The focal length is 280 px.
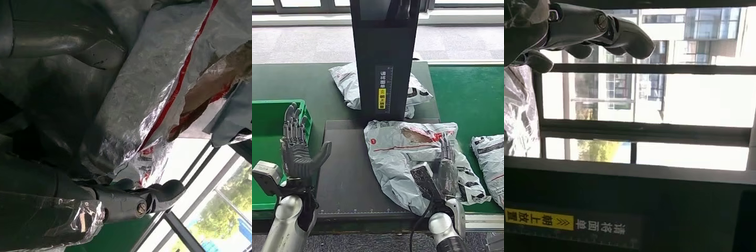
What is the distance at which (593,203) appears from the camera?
30.9cm

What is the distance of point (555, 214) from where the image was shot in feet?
1.035

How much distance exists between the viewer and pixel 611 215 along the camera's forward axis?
31.2 centimetres

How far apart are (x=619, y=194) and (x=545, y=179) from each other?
84 millimetres

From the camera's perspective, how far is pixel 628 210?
309 millimetres

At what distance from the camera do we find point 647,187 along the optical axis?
301mm

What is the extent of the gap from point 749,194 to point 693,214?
0.058m

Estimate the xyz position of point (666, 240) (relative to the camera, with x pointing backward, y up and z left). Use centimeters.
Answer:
(-31.7, -12.6, -3.9)

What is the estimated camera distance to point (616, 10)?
6.844ft

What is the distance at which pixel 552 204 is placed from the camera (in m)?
0.312

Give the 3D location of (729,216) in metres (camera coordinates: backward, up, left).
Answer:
(-0.306, -0.093, -0.100)

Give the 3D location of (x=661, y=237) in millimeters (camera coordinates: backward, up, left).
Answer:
(-316, -123, -33)

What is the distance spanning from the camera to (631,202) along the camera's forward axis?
0.306 meters

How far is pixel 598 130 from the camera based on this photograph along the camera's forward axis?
235.6 centimetres
